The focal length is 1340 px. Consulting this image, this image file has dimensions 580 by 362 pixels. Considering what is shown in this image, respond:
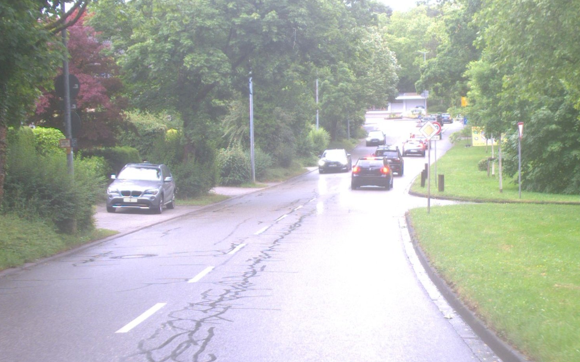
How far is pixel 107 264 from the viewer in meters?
24.2

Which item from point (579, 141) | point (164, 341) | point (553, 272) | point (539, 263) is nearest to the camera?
point (164, 341)

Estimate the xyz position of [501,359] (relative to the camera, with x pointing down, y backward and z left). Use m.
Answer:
(1.57, -11.82, -1.86)

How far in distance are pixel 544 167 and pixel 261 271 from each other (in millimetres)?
41826

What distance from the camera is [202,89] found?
51.7 meters

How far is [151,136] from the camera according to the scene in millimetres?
52435

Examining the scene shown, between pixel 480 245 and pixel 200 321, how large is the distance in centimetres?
1137

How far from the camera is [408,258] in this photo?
24.8 metres

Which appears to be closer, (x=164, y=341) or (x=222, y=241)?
(x=164, y=341)

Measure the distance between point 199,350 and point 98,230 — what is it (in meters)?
20.4

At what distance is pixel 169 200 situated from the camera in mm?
43083

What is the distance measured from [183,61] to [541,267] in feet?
110

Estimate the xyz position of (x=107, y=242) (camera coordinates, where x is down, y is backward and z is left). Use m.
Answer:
(1.37, -30.23, 4.10)

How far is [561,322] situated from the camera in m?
12.2

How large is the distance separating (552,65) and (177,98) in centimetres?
1923

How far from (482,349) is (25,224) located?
1502 centimetres

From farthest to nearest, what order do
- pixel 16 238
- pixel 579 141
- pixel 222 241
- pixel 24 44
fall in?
pixel 579 141
pixel 222 241
pixel 24 44
pixel 16 238

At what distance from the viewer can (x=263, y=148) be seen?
6565 centimetres

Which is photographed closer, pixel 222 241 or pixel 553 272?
pixel 553 272

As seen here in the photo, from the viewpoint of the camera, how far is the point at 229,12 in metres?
47.9

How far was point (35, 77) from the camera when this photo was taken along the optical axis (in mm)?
28556

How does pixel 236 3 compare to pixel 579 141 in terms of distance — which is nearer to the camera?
pixel 236 3

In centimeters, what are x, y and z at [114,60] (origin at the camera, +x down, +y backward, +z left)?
(-457, -5118, 667)
